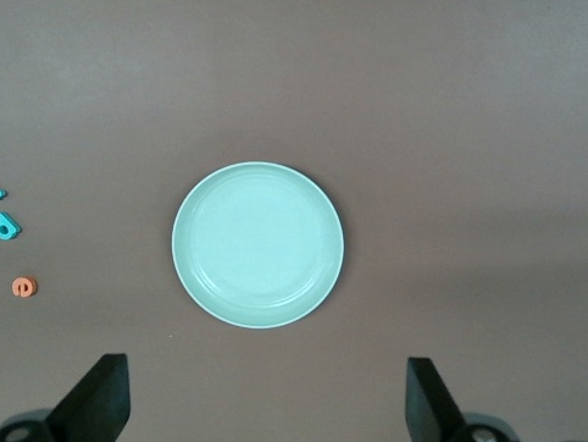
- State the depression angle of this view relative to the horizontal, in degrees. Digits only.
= 77
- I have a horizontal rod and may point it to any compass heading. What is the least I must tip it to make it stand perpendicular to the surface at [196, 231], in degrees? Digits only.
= 69
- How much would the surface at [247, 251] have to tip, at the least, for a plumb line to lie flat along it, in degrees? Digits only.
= 89
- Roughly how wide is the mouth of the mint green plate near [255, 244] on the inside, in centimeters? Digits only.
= 19
